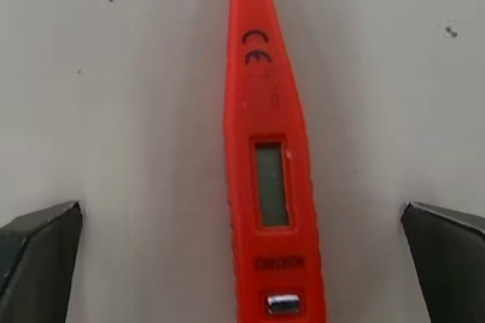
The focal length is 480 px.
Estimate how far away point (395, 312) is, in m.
0.100
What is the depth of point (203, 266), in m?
0.101
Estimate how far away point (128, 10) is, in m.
0.105
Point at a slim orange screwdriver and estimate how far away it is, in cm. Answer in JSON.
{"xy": [272, 205], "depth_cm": 9.2}
